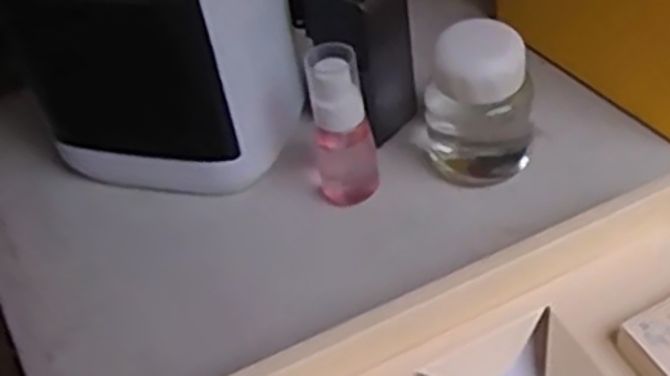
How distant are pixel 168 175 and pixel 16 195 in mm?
113

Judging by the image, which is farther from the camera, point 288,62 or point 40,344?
point 288,62

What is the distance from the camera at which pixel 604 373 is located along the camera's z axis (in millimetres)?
466

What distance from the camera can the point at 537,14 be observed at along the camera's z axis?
26.38 inches

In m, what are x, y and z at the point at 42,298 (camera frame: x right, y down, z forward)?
(-0.183, 0.068, 0.614)

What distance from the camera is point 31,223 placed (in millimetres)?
660

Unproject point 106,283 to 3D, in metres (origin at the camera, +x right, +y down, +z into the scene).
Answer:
(-0.143, 0.059, 0.612)

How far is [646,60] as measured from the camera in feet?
2.020

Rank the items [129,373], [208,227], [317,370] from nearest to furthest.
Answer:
[317,370] → [129,373] → [208,227]

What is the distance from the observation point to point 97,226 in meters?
0.648

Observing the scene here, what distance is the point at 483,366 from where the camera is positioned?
0.498 meters

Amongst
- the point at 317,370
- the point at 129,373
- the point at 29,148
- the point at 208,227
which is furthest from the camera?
the point at 29,148

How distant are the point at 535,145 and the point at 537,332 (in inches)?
7.39

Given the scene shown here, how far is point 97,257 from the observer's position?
0.628m

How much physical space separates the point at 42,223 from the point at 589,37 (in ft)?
1.363

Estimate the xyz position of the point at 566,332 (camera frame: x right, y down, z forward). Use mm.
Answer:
(129, 80, 487)

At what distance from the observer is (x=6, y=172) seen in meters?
0.695

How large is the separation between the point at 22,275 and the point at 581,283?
366 mm

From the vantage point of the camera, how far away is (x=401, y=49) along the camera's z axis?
64.6 centimetres

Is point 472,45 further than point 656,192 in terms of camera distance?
Yes

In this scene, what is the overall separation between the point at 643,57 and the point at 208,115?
0.311 metres

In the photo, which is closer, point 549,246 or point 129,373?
point 549,246

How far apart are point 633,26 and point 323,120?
23.8 centimetres
